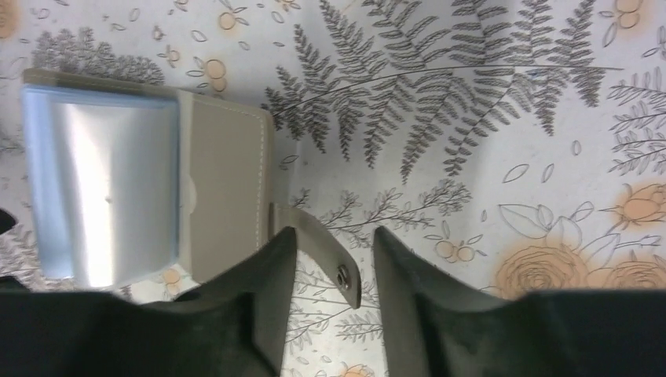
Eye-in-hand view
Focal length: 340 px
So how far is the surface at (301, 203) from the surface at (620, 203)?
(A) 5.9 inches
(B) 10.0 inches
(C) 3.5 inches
(A)
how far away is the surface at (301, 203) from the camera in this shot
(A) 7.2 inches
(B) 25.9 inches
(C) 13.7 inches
(A)
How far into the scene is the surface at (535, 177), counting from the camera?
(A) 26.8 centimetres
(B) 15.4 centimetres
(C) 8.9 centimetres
(B)
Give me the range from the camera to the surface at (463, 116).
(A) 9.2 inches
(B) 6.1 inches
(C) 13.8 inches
(B)
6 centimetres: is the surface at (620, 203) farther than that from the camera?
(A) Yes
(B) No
(A)
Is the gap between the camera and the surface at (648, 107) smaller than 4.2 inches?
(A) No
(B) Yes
(A)
